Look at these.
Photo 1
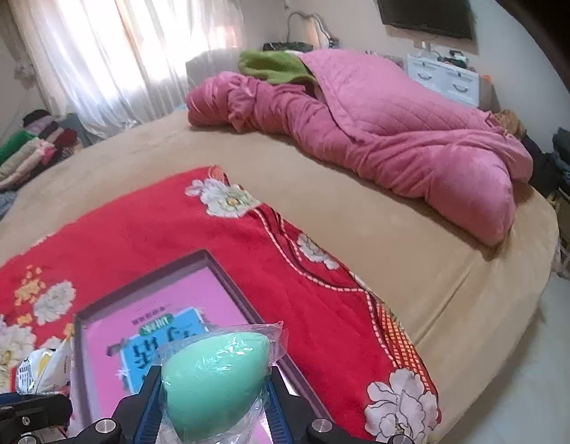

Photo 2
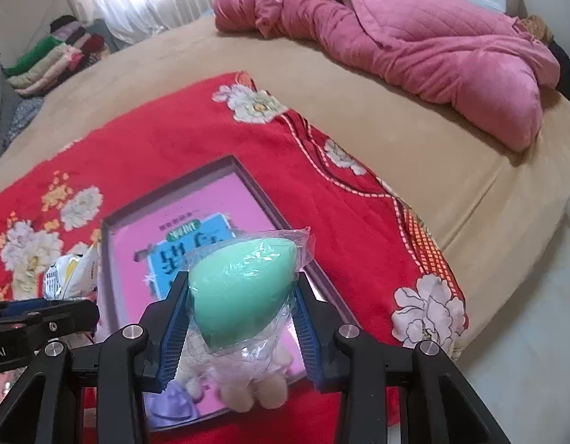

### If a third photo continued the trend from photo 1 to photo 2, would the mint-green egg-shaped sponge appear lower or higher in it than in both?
higher

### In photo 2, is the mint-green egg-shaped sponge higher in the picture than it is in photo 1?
yes

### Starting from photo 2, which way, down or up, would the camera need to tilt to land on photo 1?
up

